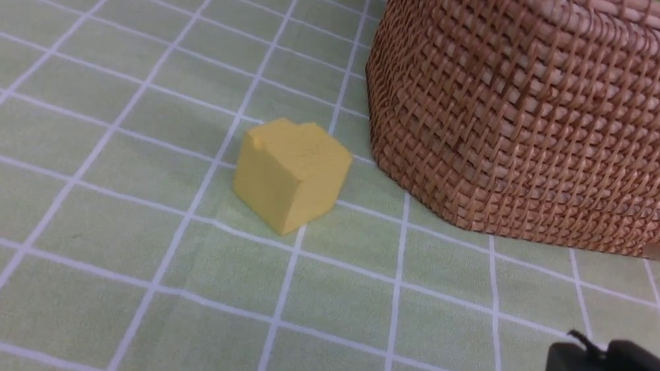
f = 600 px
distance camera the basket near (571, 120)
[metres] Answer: 0.26 m
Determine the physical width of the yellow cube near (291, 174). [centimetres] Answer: 5 cm
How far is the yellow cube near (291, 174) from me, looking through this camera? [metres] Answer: 0.24 m
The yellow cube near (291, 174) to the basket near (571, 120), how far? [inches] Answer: 5 in
